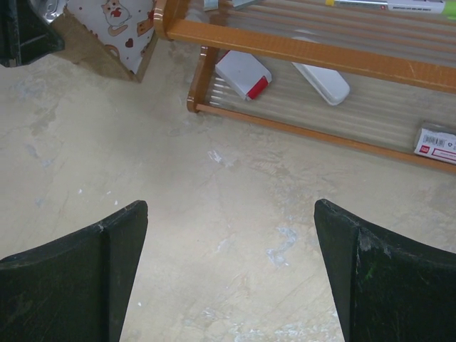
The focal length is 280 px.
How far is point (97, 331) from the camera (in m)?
0.09
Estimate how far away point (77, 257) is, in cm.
8.2
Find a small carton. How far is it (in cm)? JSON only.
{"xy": [437, 145], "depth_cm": 35.8}
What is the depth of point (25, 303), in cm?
6.2
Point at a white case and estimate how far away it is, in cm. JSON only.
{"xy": [323, 82], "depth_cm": 36.9}
